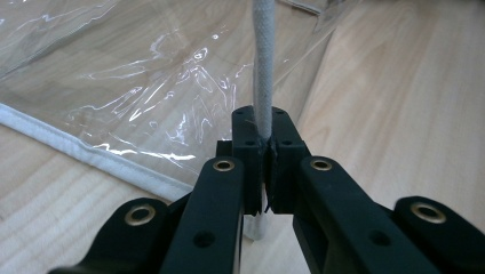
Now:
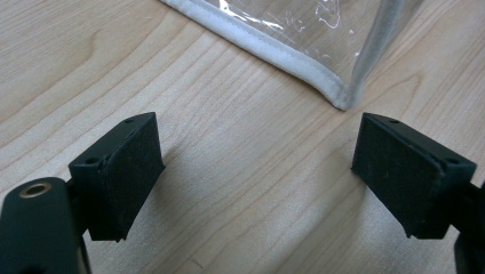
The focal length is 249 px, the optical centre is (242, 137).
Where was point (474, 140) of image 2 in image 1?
[364, 170]
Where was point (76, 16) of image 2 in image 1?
[63, 97]
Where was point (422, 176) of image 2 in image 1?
on the gripper
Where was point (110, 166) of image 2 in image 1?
on the gripper
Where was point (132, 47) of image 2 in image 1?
[116, 121]
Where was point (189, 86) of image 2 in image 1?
[166, 149]
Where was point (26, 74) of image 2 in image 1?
[23, 150]
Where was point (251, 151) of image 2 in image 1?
hidden
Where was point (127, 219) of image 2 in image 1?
on the gripper
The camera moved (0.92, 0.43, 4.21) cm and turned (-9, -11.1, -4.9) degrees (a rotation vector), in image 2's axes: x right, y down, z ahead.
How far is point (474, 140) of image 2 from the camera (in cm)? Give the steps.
Same point in image 1: (364, 170)
Lens distortion: small
Without the rotation = (364, 170) rotated by (9, 11.1, 4.9) degrees = (427, 146)
Parallax in x = 427 − 474 = -47 px
Pixels from centre = 427 − 242 = 185 px
Depth = (focal length × move right − pixels from centre × move ahead) ÷ parallax = (249 × 0.92 − 185 × 4.21) ÷ (-47) = (229.08 − 778.85) ÷ (-47) = -549.77 ÷ (-47) = 11.7 cm
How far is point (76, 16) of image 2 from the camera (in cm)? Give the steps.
Same point in image 1: (63, 97)
Lens distortion: small
Without the rotation = (63, 97) rotated by (9, 11.1, 4.9) degrees = (128, 50)
Parallax in x = 128 − 76 = 52 px
Pixels from centre = 128 − 242 = -114 px
Depth = (focal length × move right − pixels from centre × move ahead) ÷ parallax = (249 × 0.92 − (-114) × 4.21) ÷ 52 = (229.08 − (-479.94)) ÷ 52 = 709.02 ÷ 52 = 13.6 cm
